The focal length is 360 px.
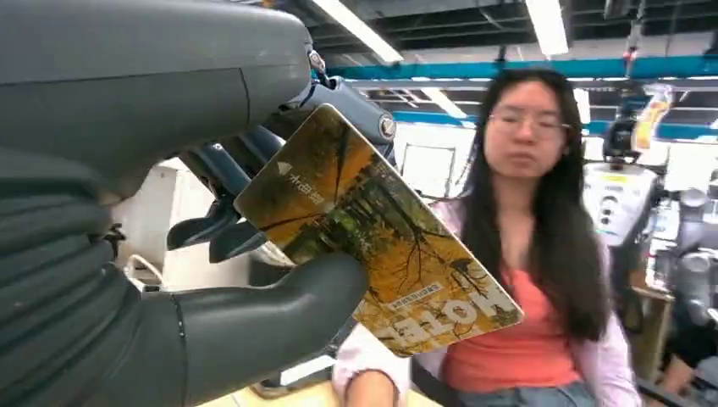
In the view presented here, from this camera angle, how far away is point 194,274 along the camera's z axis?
48.0 cm

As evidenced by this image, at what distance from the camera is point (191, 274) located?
477 millimetres
